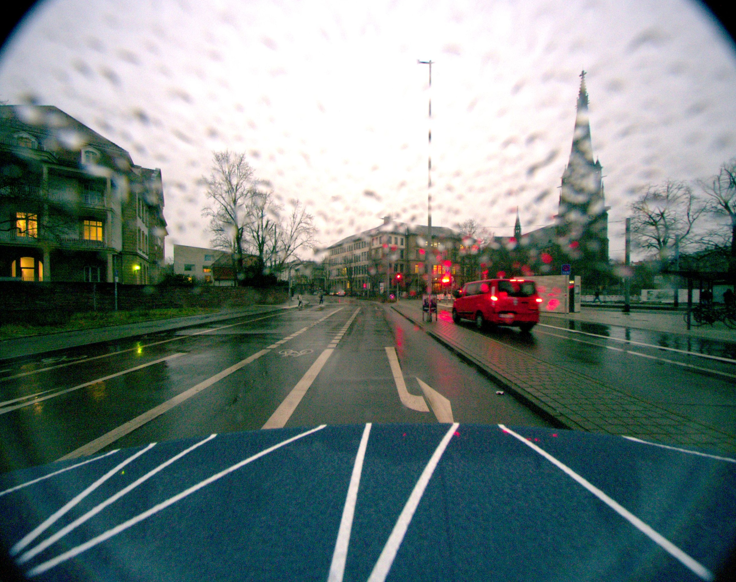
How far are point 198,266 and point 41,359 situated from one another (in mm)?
83686

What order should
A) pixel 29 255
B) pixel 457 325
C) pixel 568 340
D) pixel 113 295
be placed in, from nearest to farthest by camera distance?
pixel 457 325
pixel 568 340
pixel 113 295
pixel 29 255

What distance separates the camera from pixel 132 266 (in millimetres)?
31233

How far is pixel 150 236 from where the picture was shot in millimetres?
40782

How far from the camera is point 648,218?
4358 centimetres

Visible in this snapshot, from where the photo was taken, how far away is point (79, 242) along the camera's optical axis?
28.3 metres

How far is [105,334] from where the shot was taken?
10.5m

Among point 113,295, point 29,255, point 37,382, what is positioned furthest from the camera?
point 29,255

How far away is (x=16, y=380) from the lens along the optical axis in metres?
5.52

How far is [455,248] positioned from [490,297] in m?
66.3

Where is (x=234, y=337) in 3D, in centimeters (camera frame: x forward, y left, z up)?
(1029, 536, -174)

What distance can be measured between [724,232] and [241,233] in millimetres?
67850

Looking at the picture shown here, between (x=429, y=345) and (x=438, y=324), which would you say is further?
(x=438, y=324)

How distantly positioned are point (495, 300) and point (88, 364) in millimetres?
11960

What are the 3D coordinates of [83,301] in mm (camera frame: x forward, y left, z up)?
(20238, 22380, -625)

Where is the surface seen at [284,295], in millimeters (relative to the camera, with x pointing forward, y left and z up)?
(39916, 13127, -185)

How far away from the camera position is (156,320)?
47.9 ft

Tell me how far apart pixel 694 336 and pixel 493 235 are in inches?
2405

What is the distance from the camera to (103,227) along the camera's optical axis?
29.9 meters

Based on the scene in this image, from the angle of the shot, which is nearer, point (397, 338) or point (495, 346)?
point (495, 346)

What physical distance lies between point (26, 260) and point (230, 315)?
98.5 ft

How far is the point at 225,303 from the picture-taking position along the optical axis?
28539 mm
